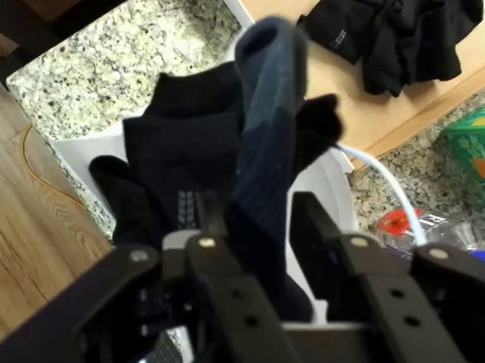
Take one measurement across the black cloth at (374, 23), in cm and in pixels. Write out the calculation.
Real span ≈ 22.6 cm
Edge pixels: (298, 23), (478, 23)
Span in the image = 478 − 298 = 180 px
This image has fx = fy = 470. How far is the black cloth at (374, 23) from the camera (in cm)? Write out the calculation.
Depth = focal length × real span ÷ span in the image = 470 × 22.6 ÷ 180 = 59.0 cm
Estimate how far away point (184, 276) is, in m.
0.121
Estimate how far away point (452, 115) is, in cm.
59.2
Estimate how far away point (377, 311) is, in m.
0.092
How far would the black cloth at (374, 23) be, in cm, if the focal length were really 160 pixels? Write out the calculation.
Depth = focal length × real span ÷ span in the image = 160 × 22.6 ÷ 180 = 20.1 cm
